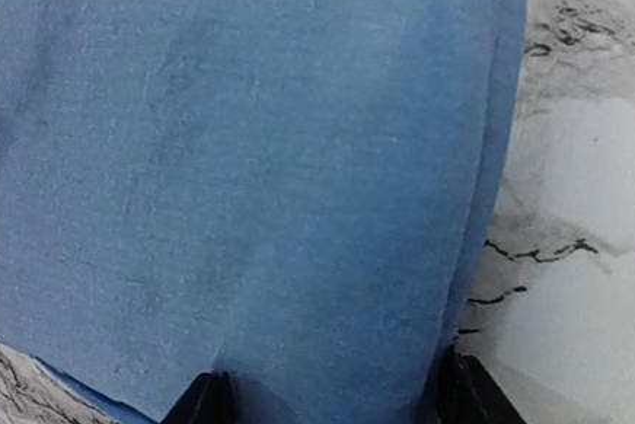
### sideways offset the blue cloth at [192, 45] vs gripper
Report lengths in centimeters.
left: 3.1 cm

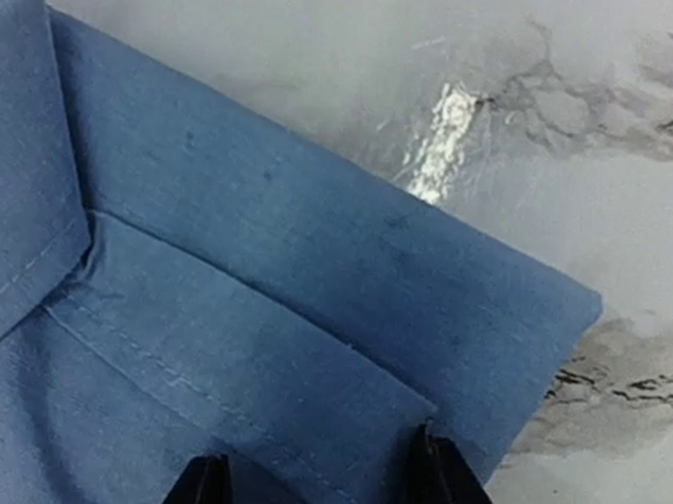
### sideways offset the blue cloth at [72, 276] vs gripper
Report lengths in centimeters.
left: 4.3 cm

